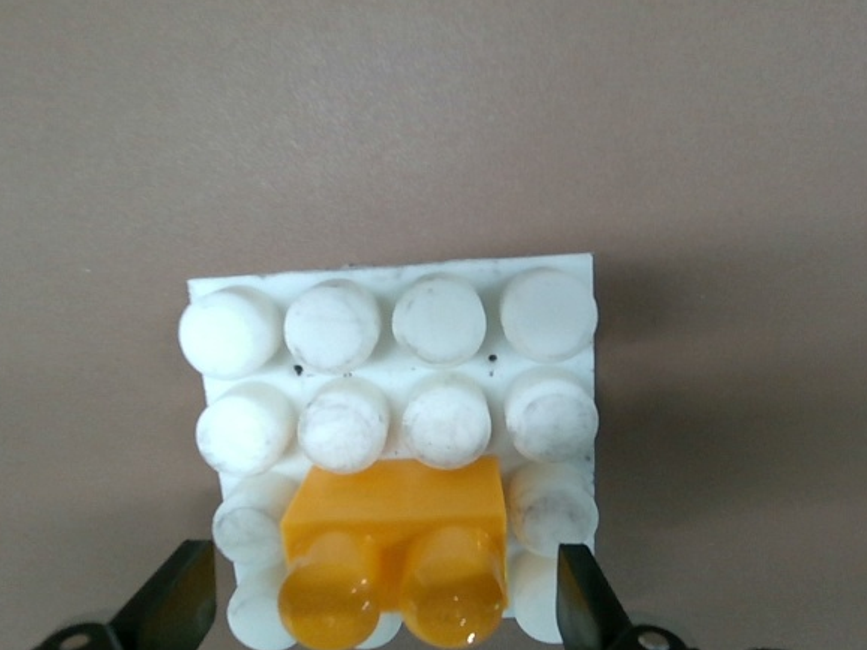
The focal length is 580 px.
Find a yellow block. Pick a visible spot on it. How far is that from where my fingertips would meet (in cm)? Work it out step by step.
Where the fingertips would meet: pixel (389, 555), depth ≈ 16.4 cm
Yellow block: pixel (402, 535), depth ≈ 15.7 cm
Ahead = object depth − fingertip depth = 15.7 − 16.4 = -0.7 cm
Right of the fingertips ≈ 0.4 cm
Down from the fingertips ≈ -0.8 cm
Straight-line distance = √(ahead² + right² + down²) = √((-0.7)² + 0.4² + (-0.8)²) = 1.1 cm
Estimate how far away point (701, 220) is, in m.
0.175
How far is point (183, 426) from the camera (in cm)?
19.9
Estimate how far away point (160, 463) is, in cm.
20.2
